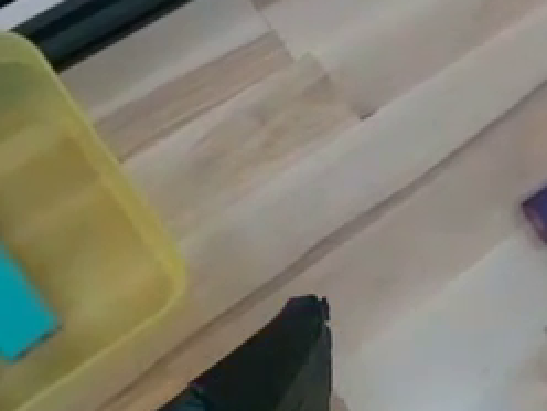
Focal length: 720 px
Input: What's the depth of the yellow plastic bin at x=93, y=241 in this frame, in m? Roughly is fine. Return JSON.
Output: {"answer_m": 0.33}
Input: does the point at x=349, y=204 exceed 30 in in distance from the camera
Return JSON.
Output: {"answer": false}
